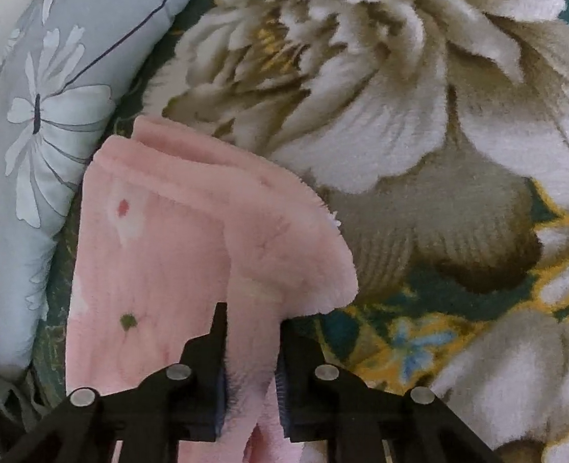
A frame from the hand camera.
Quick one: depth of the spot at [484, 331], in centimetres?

7.6 cm

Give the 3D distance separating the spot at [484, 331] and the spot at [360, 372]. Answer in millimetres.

41 mm

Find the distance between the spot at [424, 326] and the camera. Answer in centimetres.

8.5 cm

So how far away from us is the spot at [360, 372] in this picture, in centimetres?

9.2 cm

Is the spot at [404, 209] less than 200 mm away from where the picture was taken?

yes

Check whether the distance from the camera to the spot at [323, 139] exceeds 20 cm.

no

